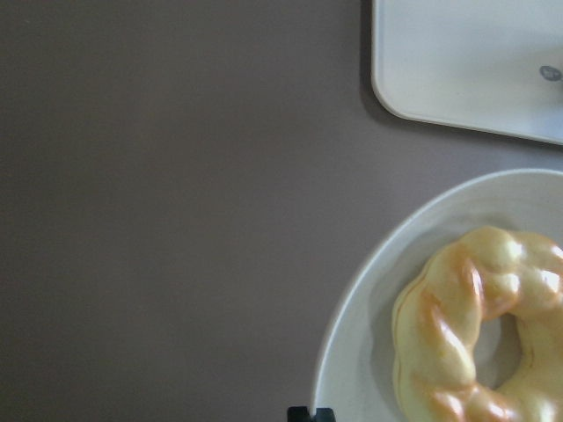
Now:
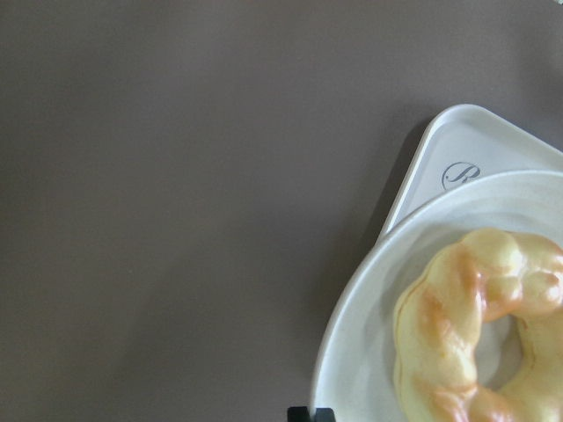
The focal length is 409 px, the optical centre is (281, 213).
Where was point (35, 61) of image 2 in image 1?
out of view
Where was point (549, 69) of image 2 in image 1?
out of view
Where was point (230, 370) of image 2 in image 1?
[249, 132]
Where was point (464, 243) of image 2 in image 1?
moved
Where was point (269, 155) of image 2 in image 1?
out of view
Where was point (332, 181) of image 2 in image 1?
out of view
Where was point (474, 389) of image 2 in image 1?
moved
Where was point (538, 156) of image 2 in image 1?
out of view
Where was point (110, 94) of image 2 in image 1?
out of view
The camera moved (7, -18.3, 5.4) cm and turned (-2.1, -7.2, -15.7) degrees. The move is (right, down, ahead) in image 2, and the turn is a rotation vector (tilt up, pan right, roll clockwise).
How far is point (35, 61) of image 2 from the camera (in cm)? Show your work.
Same point in image 1: out of view, so can't triangulate
Depth ≈ 26.1 cm
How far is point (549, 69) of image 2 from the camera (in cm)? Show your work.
Same point in image 1: out of view, so can't triangulate
Depth ≈ 32.8 cm
